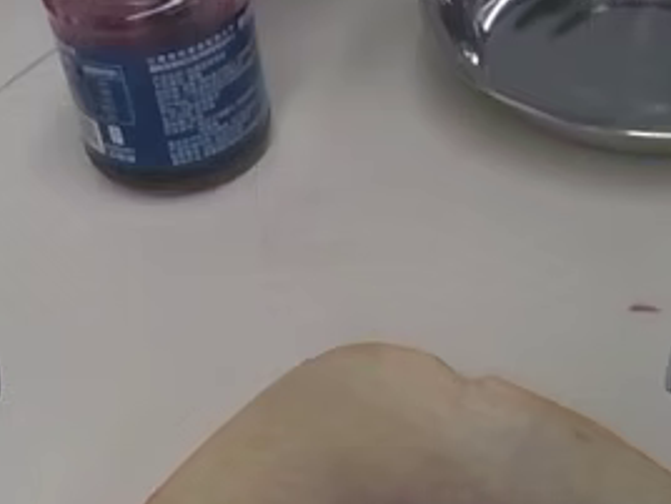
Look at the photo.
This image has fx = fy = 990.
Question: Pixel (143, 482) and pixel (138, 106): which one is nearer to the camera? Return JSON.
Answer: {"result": "pixel (143, 482)"}

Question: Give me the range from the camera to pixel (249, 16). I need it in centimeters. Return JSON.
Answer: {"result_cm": 27.6}

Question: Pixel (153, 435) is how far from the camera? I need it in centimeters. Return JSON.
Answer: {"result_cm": 23.3}

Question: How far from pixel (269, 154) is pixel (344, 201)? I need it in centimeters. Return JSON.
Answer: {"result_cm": 3.3}

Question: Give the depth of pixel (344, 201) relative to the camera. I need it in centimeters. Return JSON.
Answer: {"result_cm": 28.8}

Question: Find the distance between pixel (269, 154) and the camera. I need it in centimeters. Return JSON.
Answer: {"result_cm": 30.6}

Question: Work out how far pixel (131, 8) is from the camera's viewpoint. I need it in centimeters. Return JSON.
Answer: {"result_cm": 25.4}

